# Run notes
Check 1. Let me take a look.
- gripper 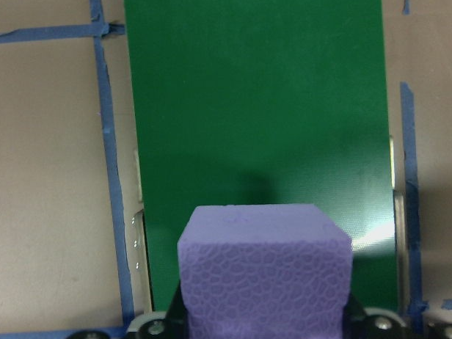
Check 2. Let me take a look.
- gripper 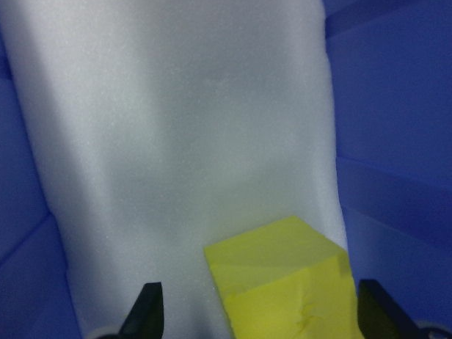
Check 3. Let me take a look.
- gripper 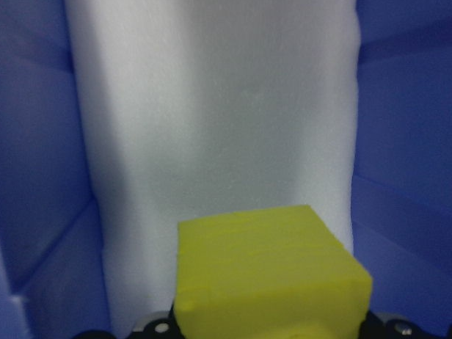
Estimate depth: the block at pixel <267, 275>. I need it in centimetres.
11.4 centimeters
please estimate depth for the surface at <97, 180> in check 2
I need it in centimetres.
19.0 centimeters
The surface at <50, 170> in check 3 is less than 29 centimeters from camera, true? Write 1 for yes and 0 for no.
1
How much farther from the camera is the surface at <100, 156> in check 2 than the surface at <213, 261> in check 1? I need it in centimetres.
6.7 centimeters
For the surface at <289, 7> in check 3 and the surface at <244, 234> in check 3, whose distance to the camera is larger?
the surface at <289, 7> in check 3
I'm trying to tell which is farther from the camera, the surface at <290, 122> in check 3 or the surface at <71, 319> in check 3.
the surface at <290, 122> in check 3
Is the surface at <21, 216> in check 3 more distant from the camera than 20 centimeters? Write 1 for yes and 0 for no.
0
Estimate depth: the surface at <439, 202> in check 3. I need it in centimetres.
16.2 centimeters
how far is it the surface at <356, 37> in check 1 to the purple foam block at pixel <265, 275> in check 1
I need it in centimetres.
14.5 centimeters
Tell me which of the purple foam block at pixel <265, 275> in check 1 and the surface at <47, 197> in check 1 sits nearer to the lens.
the purple foam block at pixel <265, 275> in check 1
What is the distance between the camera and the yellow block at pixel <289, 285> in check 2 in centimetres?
15.5 centimeters
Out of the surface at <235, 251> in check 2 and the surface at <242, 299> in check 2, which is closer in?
the surface at <242, 299> in check 2
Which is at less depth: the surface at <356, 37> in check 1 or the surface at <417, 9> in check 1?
the surface at <356, 37> in check 1
